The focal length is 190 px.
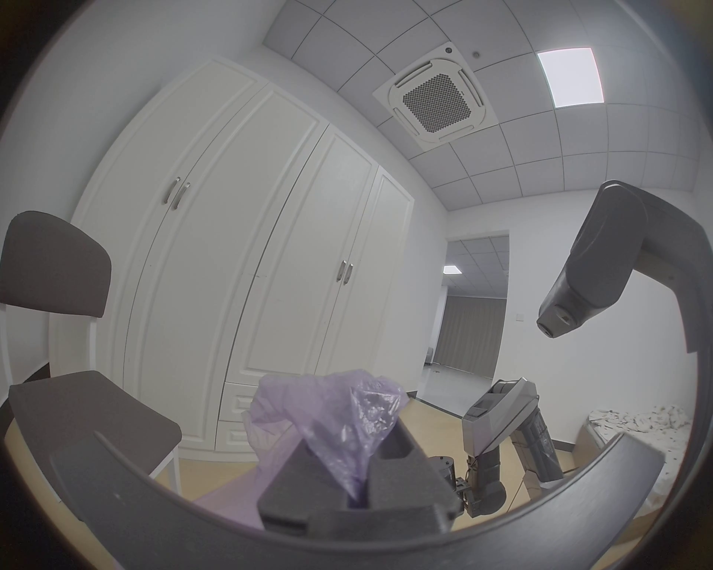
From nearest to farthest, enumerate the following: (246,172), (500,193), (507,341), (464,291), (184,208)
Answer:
(184,208)
(246,172)
(507,341)
(500,193)
(464,291)

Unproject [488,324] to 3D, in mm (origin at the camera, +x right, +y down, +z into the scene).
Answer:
(3879, 1146, 4898)

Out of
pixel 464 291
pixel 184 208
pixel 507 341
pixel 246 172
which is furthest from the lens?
pixel 464 291

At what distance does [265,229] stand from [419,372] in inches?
99.93

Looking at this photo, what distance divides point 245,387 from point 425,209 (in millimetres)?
2698

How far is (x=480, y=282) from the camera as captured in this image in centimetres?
516.0

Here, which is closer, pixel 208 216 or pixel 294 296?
pixel 208 216

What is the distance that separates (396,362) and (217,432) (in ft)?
6.194

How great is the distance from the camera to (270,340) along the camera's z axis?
74.2 centimetres

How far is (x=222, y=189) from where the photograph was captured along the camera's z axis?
0.591 meters

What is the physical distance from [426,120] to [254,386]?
2544 mm

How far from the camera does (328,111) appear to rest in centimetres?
143.1

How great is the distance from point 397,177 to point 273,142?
5.672ft

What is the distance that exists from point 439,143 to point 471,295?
5.722m

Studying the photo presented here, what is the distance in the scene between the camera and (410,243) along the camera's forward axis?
220.4 centimetres

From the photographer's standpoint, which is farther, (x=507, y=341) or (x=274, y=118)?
(x=507, y=341)

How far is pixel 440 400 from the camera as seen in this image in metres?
2.400

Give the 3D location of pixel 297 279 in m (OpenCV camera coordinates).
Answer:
(-0.253, -0.029, 0.811)

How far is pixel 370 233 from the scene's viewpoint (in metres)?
1.066

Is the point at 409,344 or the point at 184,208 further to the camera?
the point at 409,344

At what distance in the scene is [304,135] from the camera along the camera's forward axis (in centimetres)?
78.1

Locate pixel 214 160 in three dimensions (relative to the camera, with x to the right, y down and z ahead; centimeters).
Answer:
(-54.7, -48.6, 55.6)

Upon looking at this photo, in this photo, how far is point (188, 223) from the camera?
529mm
